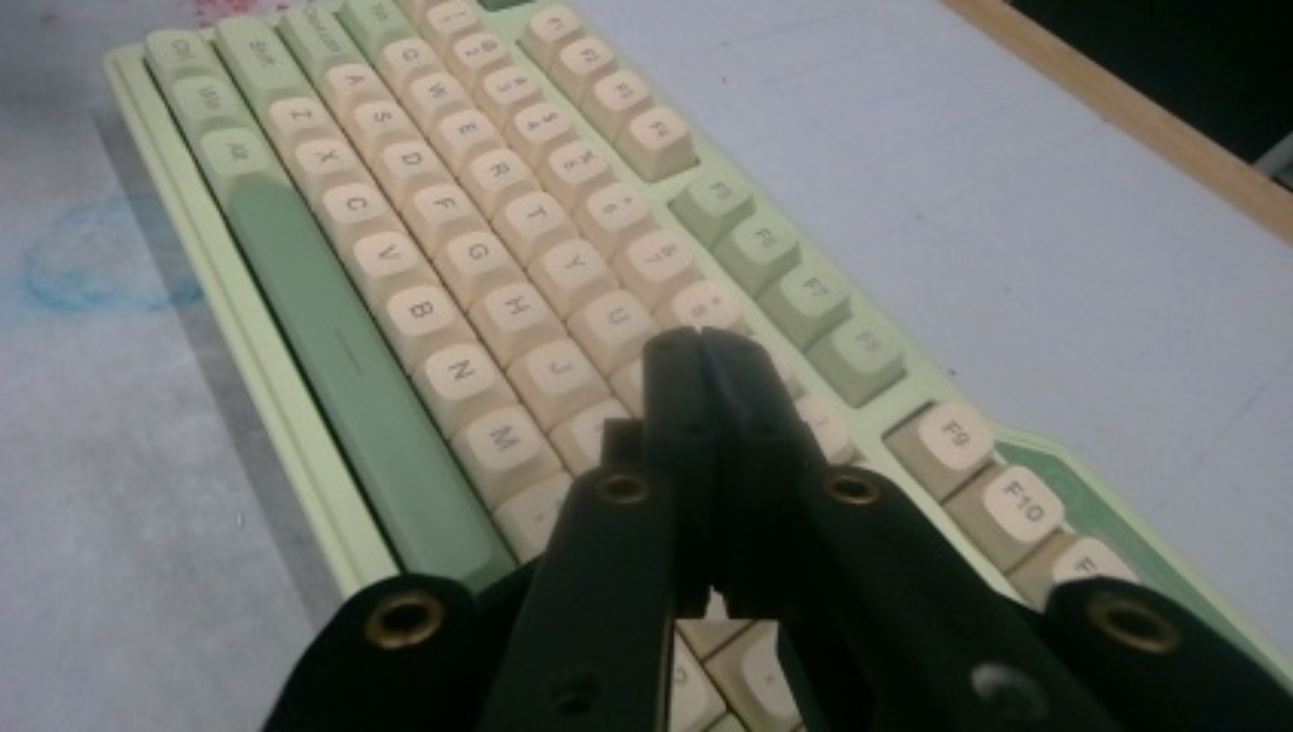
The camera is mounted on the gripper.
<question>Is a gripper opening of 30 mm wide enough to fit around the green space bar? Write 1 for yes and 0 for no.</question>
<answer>1</answer>
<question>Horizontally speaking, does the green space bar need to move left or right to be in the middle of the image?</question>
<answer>Right</answer>
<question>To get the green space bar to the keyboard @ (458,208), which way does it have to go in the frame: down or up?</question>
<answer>Up</answer>
